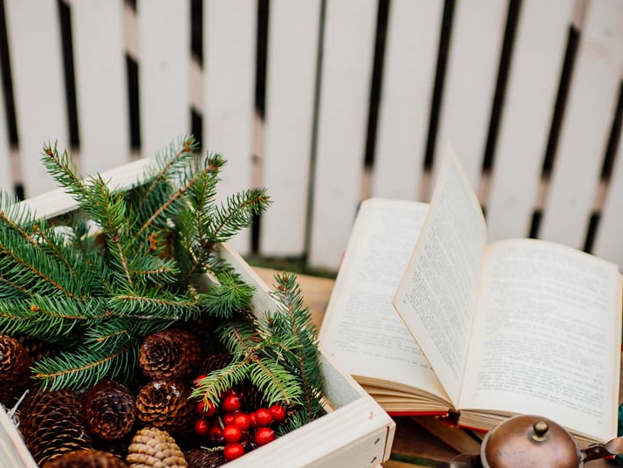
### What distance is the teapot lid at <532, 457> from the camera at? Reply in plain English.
Depth: 0.843 m.

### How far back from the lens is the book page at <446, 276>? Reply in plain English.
Somewhere near 1.040 m.

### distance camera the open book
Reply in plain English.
1.112 m, roughly.

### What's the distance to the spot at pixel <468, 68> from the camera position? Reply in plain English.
About 1.657 m from the camera.

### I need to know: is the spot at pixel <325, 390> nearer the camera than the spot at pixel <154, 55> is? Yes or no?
yes

